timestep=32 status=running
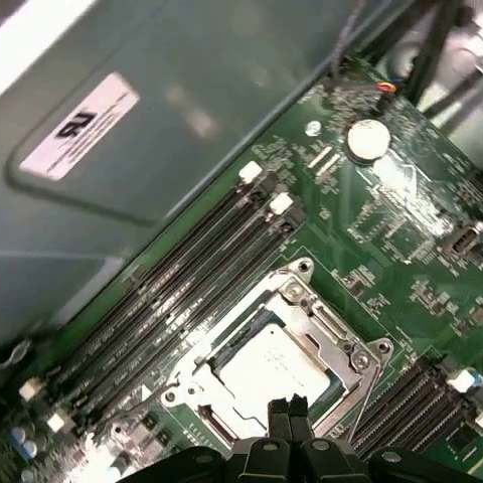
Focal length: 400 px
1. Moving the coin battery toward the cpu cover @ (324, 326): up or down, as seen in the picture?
down
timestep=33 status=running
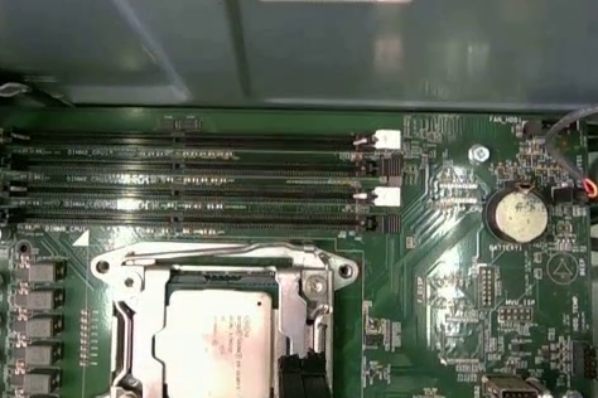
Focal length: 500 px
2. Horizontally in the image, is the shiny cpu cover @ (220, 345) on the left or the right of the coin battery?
left
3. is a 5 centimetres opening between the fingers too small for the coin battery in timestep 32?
No.
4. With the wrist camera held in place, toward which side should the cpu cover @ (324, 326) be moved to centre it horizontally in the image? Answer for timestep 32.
left
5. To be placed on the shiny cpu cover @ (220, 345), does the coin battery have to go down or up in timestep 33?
down
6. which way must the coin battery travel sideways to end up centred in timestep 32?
left
